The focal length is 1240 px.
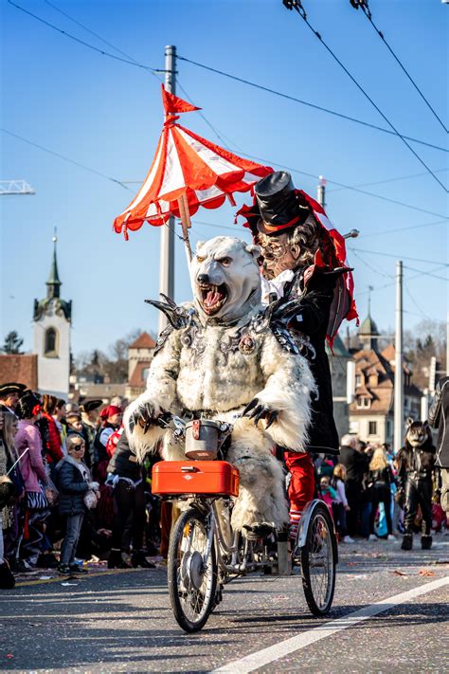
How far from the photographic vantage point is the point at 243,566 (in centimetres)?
723

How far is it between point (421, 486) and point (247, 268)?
10097 mm

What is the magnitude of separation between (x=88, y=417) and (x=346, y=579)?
5.92 m

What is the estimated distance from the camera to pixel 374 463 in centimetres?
2047

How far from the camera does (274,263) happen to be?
9.40m

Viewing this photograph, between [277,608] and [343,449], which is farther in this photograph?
[343,449]

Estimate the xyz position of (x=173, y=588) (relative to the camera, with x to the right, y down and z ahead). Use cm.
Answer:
(-27, 133, 656)

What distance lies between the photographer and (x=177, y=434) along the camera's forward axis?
7379 millimetres

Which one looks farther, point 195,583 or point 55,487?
point 55,487

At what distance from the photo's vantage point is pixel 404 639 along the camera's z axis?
675cm

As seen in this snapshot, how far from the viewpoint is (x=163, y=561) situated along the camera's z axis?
44.0 ft

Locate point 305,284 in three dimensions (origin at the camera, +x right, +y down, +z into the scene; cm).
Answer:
(57, -37, 877)

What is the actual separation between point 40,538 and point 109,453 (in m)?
1.96

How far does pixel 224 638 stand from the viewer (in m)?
6.73

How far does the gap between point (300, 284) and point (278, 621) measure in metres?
2.46

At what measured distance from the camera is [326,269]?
888 cm

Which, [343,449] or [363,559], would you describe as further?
[343,449]

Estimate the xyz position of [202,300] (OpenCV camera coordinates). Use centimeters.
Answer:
(-14, -22, 773)

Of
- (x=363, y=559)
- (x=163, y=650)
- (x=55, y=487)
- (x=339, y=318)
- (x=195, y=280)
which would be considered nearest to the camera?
(x=163, y=650)

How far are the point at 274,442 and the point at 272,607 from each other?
4.84 ft

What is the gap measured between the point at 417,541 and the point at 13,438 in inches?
405

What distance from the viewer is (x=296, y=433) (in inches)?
292

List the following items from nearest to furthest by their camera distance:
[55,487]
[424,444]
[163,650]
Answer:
1. [163,650]
2. [55,487]
3. [424,444]
